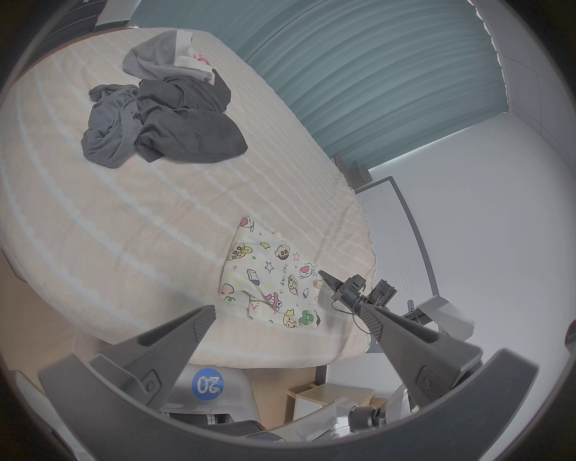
Operator: Please determine how far apart pixel [247, 187] and pixel [357, 251] are.
(a) 1522 mm
(b) 1006 mm
(c) 665 mm
(d) 2301 mm
Robot: (c) 665 mm
Operator: Please determine how far apart pixel [299, 263] and pixel [148, 186] are.
(a) 1499 mm
(b) 387 mm
(c) 762 mm
(d) 2950 mm
Robot: (b) 387 mm
Operator: Please determine how far apart pixel [322, 127] and pixel [409, 230] are.
(a) 598 mm
(b) 1255 mm
(c) 285 mm
Robot: (b) 1255 mm
Operator: camera to pixel [299, 263] longer than camera to pixel [148, 186]?
(a) Yes
(b) No
Robot: (a) Yes
Operator: Depth to pixel [357, 251], please.
(a) 1503 mm
(b) 2834 mm
(c) 797 mm
Robot: (c) 797 mm
Operator: I'd like the distance from the camera to pixel [247, 187].
(a) 409 mm
(b) 739 mm
(c) 227 mm
Robot: (a) 409 mm
Operator: Please verify whether the lens is less than 600 mm from pixel [275, 293].
(a) No
(b) Yes
Robot: (b) Yes
Operator: I want to know how far pixel [322, 127] is from the camera.
(a) 2727 mm
(b) 1391 mm
(c) 5346 mm
Robot: (b) 1391 mm
